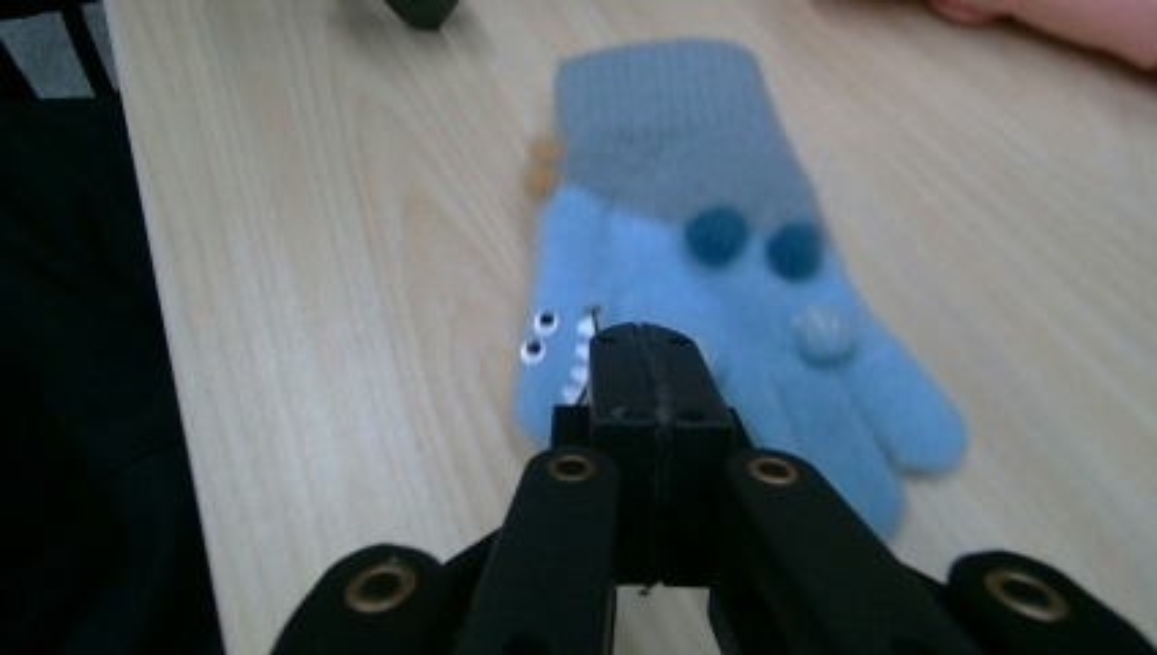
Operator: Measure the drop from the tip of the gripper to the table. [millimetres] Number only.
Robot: 23
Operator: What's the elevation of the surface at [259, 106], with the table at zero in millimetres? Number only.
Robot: 0
